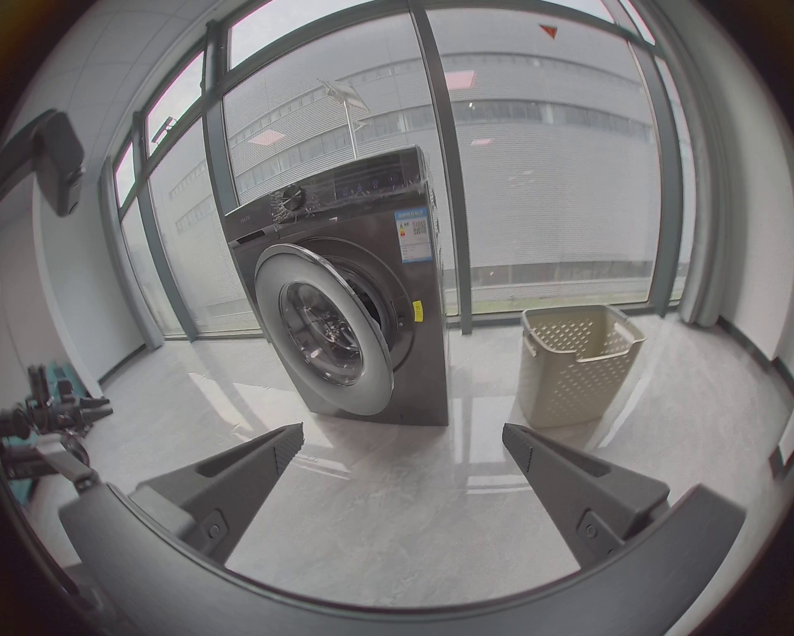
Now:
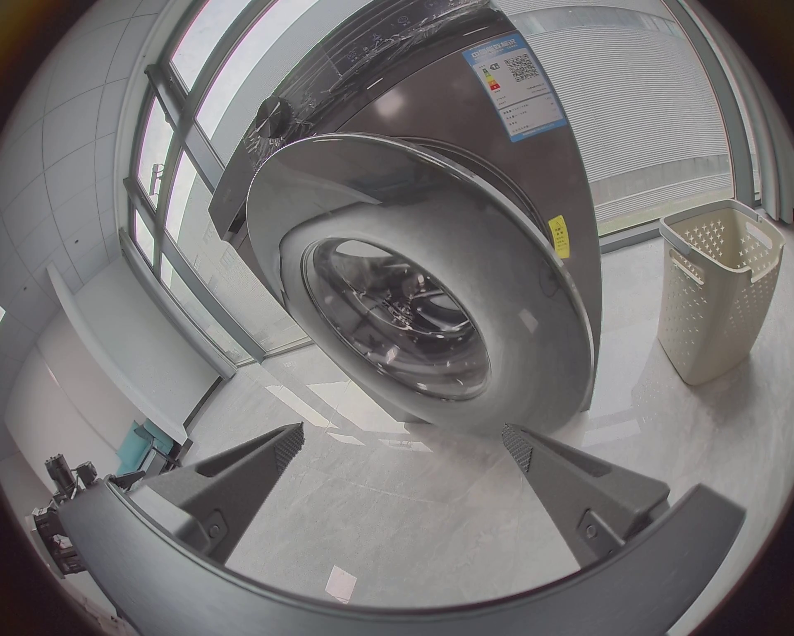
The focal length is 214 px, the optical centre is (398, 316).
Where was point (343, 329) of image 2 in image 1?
[291, 329]
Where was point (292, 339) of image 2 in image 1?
[225, 327]
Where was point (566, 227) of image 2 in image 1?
[422, 308]
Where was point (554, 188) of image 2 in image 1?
[418, 287]
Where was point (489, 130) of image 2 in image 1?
[394, 254]
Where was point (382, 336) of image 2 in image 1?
[315, 341]
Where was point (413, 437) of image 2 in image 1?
[319, 426]
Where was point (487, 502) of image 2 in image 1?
[364, 476]
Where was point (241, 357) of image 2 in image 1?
[172, 330]
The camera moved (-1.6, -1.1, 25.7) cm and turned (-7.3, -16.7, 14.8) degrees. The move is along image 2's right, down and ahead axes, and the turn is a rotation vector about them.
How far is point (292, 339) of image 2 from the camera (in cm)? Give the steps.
Match in image 1: (225, 327)
Lens distortion: too large to triangulate
Depth by eye ≈ 195.7 cm
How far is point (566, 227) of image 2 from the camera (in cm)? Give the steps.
Match in image 1: (422, 308)
Lens distortion: too large to triangulate
Depth by eye ≈ 19.8 cm
